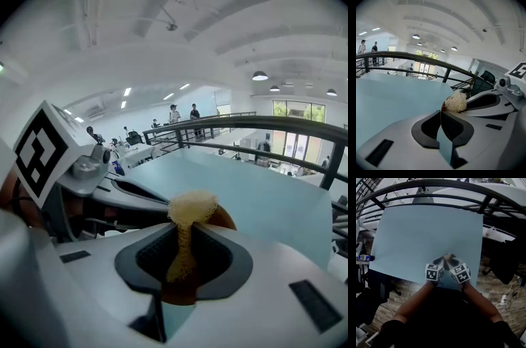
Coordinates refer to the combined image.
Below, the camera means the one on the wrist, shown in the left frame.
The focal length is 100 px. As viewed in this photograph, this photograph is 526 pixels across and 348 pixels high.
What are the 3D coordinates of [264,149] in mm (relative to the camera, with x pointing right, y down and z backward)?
(5721, -1600, -4999)

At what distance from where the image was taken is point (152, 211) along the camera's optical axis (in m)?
0.107

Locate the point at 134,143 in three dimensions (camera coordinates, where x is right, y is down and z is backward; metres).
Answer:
(-1.095, -0.838, -2.666)

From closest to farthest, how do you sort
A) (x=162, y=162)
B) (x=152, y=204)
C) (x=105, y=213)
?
(x=105, y=213)
(x=152, y=204)
(x=162, y=162)

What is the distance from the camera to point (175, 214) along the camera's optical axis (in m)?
0.102

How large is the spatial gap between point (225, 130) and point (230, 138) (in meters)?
0.521

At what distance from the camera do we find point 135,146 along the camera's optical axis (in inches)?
81.49

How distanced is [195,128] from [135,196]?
992 mm

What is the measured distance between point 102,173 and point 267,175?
0.622 meters

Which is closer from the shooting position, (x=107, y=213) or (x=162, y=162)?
(x=107, y=213)

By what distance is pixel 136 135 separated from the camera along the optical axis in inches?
105.68

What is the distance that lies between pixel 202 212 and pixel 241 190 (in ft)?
1.253

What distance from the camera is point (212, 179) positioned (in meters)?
0.503

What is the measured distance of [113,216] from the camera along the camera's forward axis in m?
0.094

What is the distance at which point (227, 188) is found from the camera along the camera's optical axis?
417 millimetres

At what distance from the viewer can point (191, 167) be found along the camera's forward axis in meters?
0.671

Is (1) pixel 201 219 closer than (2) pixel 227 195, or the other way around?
(1) pixel 201 219
